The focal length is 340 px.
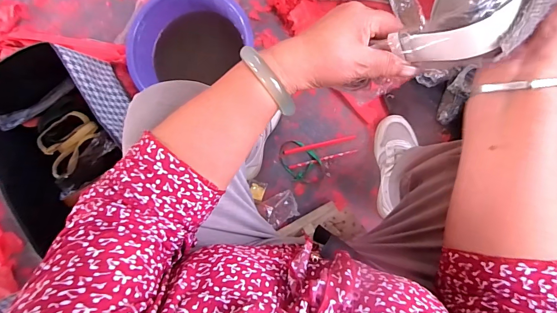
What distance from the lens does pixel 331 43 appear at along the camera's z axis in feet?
0.916

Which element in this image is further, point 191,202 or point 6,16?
point 6,16

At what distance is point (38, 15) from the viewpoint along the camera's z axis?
930 mm

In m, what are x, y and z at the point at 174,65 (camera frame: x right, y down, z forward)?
(-0.276, -0.243, 0.894)

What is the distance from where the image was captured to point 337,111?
0.829 meters

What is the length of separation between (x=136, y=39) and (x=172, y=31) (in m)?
0.105

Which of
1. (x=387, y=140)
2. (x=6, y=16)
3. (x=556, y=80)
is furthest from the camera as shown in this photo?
(x=6, y=16)

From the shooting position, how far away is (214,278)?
28.3cm

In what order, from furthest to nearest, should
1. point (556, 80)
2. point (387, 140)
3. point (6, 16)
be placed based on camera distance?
point (6, 16) → point (387, 140) → point (556, 80)

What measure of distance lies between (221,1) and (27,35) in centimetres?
59.4

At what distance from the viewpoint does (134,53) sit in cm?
78.3

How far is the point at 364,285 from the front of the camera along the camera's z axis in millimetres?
287

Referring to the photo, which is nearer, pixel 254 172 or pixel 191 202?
pixel 191 202

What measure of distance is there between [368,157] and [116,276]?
0.665 meters

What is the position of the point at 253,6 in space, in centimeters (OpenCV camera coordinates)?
(-6.4, -38.2, 85.2)

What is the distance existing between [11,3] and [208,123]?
1.018 m

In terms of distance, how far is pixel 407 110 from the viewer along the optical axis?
0.804 metres

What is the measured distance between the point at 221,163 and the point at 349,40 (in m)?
0.155

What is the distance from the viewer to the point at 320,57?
11.14 inches

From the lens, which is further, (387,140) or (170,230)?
(387,140)

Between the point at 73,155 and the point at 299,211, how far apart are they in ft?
1.926

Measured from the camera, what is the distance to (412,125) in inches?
31.28

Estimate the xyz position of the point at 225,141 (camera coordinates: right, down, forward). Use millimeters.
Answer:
(-48, -14, 301)
